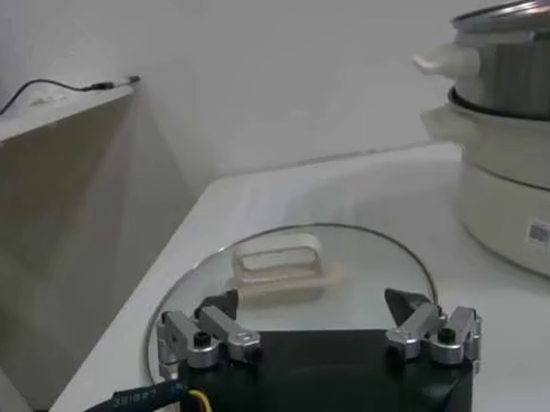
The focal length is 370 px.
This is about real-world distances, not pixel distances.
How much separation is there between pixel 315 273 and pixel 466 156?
198 millimetres

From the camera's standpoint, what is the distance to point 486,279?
33.7 centimetres

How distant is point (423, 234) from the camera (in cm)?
42.3

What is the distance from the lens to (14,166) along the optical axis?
2.688 ft

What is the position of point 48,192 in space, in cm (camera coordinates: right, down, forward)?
(-50.0, -3.1, 83.7)

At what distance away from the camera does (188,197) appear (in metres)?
0.80

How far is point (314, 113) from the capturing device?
0.69m

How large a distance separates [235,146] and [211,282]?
370mm

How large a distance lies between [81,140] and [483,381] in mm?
797

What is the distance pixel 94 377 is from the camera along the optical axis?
0.34m

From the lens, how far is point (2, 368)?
44.94 inches

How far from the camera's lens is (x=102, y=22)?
0.67 m

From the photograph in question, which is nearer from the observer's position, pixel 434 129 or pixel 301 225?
pixel 434 129

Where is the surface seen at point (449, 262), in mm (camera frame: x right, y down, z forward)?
(181, 58, 370)

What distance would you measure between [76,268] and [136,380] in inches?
27.42

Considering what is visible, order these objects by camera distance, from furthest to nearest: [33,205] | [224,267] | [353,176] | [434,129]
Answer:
[33,205]
[353,176]
[224,267]
[434,129]

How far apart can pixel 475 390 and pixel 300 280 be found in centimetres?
16.4

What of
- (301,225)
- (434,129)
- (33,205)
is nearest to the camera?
(434,129)

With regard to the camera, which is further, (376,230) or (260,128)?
(260,128)

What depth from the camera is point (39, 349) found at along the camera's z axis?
3.535 ft

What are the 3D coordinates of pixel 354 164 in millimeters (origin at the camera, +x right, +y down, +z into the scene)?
(146, -77, 667)

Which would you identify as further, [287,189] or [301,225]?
[287,189]

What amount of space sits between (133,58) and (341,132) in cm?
40.7
